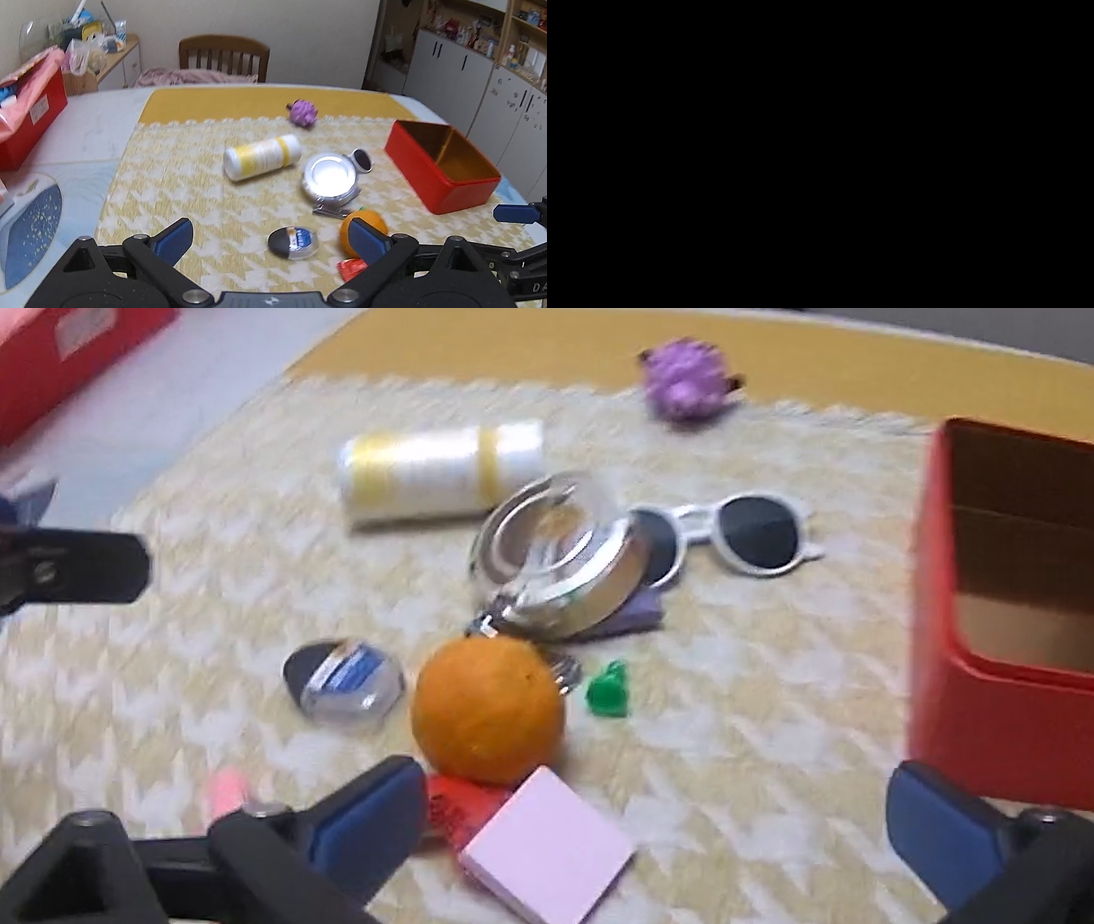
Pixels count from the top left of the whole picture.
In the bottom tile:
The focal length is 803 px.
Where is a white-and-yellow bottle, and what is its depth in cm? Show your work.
Pixel: (437, 472)
Opposite edges: (439, 430), (447, 521)
Apparent size = sqrt((447 - 439)^2 + (521 - 430)^2) = 91 px
True size ≈ 4.5 cm
Distance from the camera = focal length * true size / apparent size = 803 * 4.5 / 91 = 39.7 cm
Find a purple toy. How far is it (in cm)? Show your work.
Pixel: (685, 377)
Opposite edges: (673, 340), (707, 426)
Apparent size = sqrt((707 - 673)^2 + (426 - 340)^2) = 92 px
True size ≈ 5.8 cm
Distance from the camera = focal length * true size / apparent size = 803 * 5.8 / 92 = 50.6 cm
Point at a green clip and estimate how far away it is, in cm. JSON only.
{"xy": [610, 693], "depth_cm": 30.3}
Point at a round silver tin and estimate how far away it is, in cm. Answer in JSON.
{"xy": [561, 547], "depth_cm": 33.3}
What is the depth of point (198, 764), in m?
0.277
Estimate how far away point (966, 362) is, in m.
0.589
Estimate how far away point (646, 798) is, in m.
0.276
